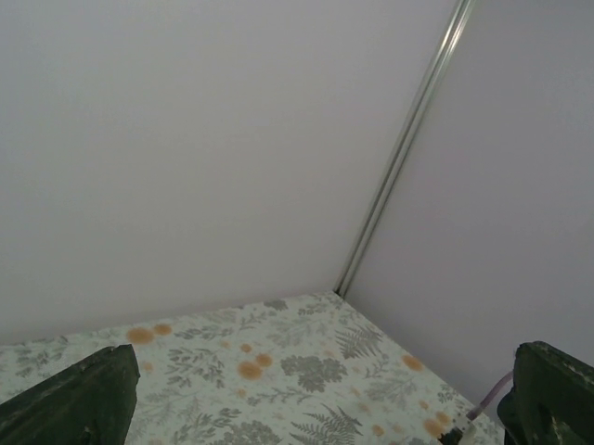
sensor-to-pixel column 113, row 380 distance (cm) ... 8.8
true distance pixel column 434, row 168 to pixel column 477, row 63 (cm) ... 23.0
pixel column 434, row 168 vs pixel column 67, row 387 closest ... pixel column 67, row 387
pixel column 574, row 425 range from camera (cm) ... 7.2
